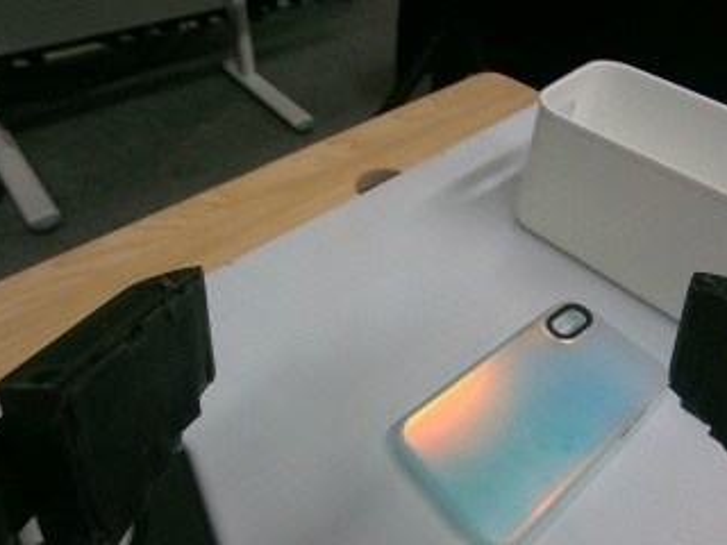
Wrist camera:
the depth at the case at (528,428)?
=> The depth is 248 millimeters.
Can you tell how far the spot at pixel (410,280) is from the camera?
=> That's 313 millimeters.
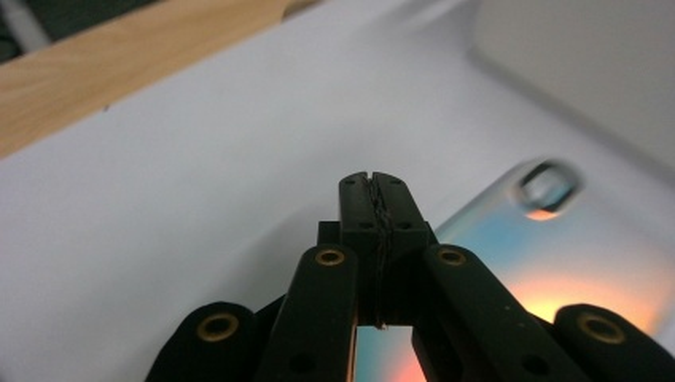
the depth at the blue case at (510,263)?
=> The depth is 127 millimeters.
Can you tell how far the spot at pixel (559,223) is from the camera?
=> That's 136 millimeters.
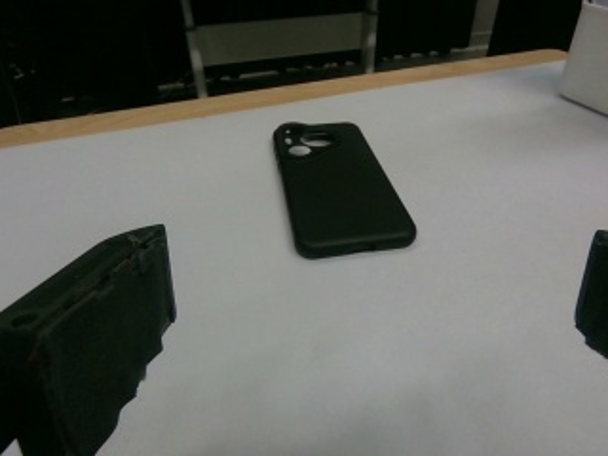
the depth at the black phone case at (342,190)?
=> The depth is 289 millimeters.
Can you tell how far the spot at pixel (19,31) is from the camera?
=> That's 1646 millimeters.
